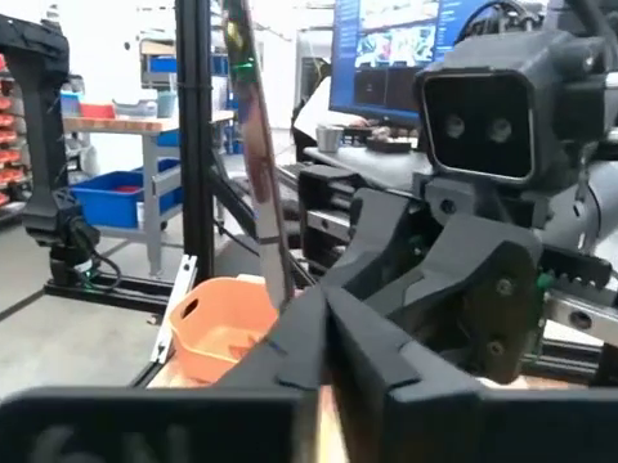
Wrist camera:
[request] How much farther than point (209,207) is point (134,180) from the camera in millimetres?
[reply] 2422 mm.
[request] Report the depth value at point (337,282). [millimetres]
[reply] Roughly 149 mm from the viewpoint.
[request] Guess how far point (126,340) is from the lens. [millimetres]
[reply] Depth: 627 mm.
